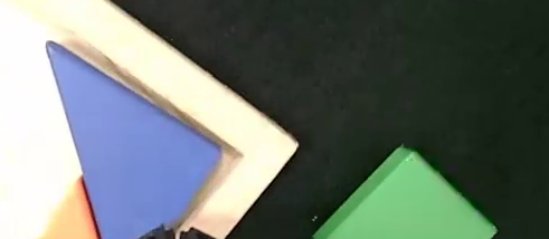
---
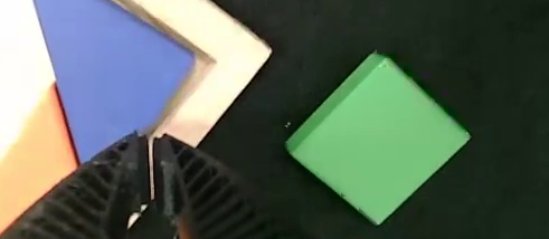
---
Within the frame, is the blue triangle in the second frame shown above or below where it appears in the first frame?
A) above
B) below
A
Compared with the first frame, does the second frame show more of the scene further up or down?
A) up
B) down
B
